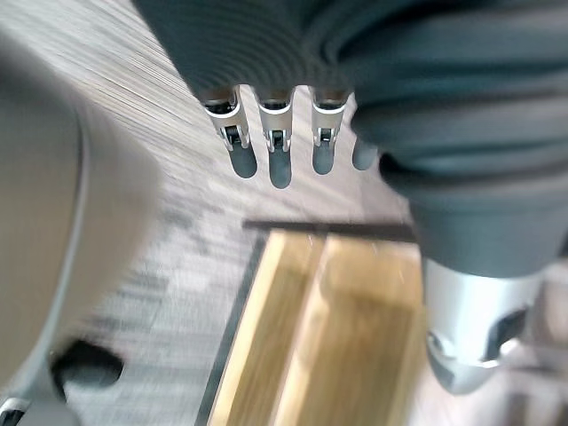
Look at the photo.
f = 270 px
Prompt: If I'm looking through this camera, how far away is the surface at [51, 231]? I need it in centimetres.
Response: It's about 15.2 cm away.

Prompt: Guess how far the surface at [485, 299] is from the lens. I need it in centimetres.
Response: It's about 6.0 cm away.

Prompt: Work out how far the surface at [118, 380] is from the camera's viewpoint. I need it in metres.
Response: 0.465 m from the camera.

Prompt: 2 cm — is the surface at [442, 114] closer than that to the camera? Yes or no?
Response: no

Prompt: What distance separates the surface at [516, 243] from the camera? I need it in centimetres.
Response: Estimated at 5.0 cm.

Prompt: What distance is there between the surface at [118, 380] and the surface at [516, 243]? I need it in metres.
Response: approx 0.607 m

